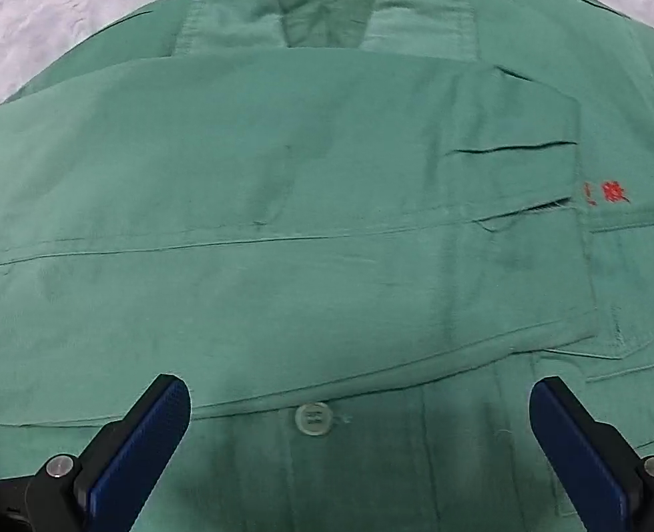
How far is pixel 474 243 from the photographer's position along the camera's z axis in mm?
169

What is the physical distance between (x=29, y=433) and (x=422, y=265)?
0.684 feet

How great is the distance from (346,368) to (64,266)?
14.3 cm

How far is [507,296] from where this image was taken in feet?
0.535

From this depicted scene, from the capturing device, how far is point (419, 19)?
19.3cm

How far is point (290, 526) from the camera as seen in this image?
14.4 centimetres

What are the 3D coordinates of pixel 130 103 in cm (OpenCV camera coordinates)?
(-10.6, -8.5, 19.0)

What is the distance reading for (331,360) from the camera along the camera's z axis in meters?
0.161

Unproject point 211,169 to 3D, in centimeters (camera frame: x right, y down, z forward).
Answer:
(-5.4, -4.4, 18.3)

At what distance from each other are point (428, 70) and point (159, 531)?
0.254m

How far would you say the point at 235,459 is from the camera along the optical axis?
0.501ft

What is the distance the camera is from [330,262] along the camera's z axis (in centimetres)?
17.1

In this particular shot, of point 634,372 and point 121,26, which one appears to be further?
point 121,26

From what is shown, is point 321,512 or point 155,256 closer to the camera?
point 321,512

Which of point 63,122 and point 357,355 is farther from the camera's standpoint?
point 63,122

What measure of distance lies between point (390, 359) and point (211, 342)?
73 millimetres

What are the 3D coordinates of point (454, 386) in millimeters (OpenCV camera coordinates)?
(50, 49, 155)

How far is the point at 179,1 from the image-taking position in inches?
7.98

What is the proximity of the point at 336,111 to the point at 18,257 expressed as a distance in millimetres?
183

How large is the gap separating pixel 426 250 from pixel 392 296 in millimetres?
25

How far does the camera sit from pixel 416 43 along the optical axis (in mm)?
191
